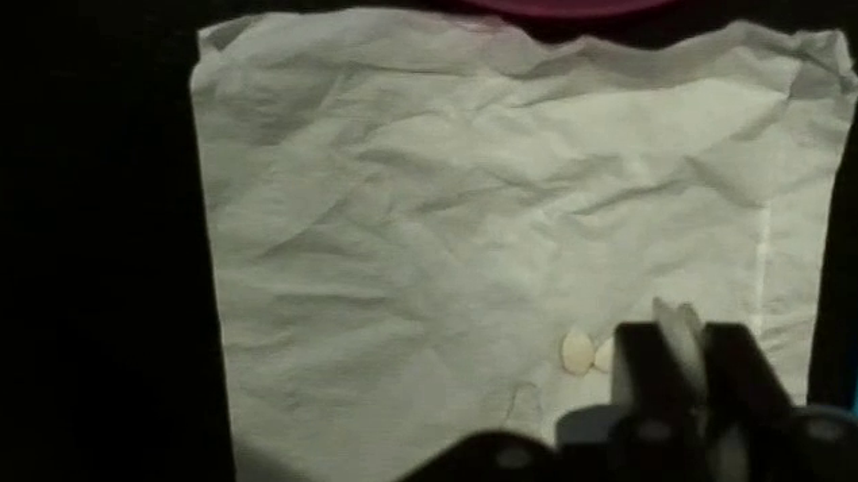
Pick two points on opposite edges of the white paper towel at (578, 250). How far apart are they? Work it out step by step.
Real size ≈ 20.4 cm
Opposite edges: (218, 293), (826, 221)
Size in the image = √((826 − 218)² + (293 − 221)²) = 612 px
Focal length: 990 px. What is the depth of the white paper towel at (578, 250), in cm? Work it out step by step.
Depth = focal length × real size ÷ size in the image = 990 × 20.4 ÷ 612 = 33.0 cm
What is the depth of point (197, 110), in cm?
31.3
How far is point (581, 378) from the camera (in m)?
0.342
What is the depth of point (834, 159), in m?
0.316
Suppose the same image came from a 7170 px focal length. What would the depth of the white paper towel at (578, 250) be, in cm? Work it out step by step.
Depth = focal length × real size ÷ size in the image = 7170 × 20.4 ÷ 612 = 239.0 cm
